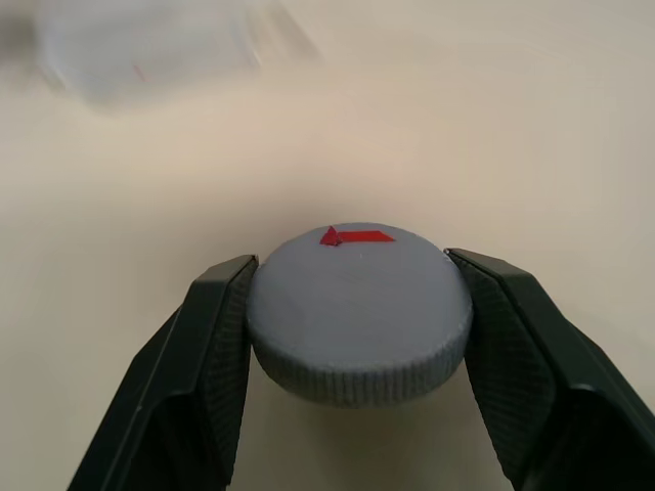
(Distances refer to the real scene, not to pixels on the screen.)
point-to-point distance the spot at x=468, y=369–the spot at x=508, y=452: 0.8 inches
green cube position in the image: Not visible
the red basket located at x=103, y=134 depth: No red basket visible
